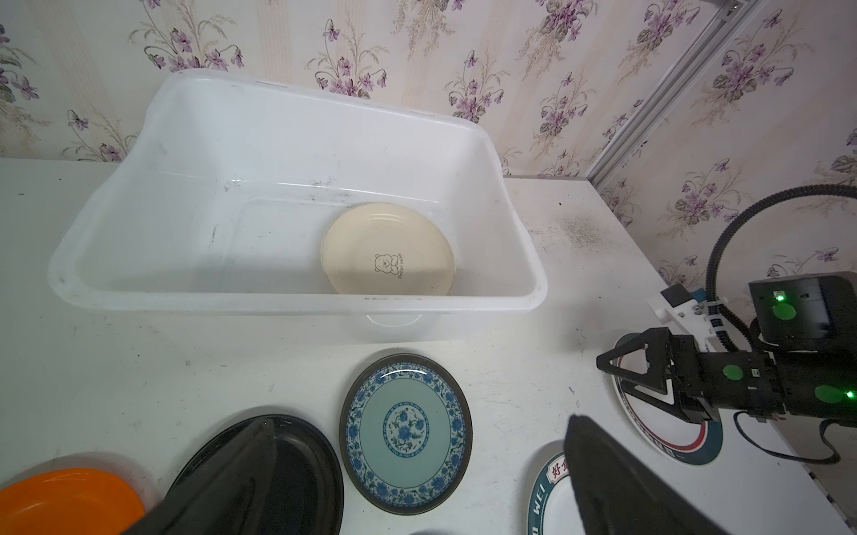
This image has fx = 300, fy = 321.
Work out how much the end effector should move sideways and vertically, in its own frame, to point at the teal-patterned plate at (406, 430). 1.9 centimeters left and 22.6 centimeters down
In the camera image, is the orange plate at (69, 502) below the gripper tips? Yes
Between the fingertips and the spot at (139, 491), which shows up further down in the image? The spot at (139, 491)
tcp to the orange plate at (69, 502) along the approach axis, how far 7.1 centimeters
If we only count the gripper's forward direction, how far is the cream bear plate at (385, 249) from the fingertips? 35.1 centimeters
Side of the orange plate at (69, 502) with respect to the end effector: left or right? Left
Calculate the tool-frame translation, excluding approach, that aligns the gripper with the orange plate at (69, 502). 28.4 centimeters left and 18.1 centimeters down
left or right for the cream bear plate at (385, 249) Left
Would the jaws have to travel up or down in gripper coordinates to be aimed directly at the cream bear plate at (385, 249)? Down
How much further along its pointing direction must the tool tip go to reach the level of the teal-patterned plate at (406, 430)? 16.4 centimeters
